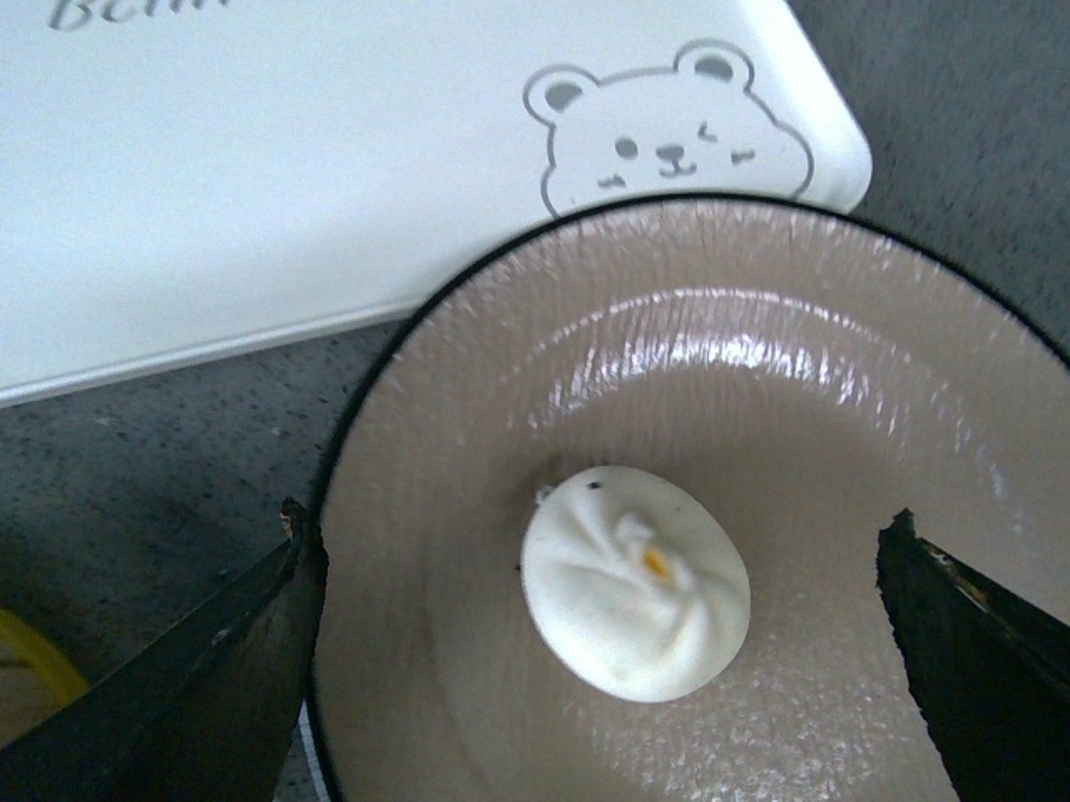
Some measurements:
To grasp the bun at pixel (636,582), the gripper must open about 5 cm.
The range from the camera to the plate at pixel (786,335) is 20 cm.
As the crow flies, the plate at pixel (786,335) to the bun at pixel (636,582) is 9 cm.
Looking at the bun at pixel (636,582) and the tray at pixel (336,186), what sits nearer the lens is the bun.
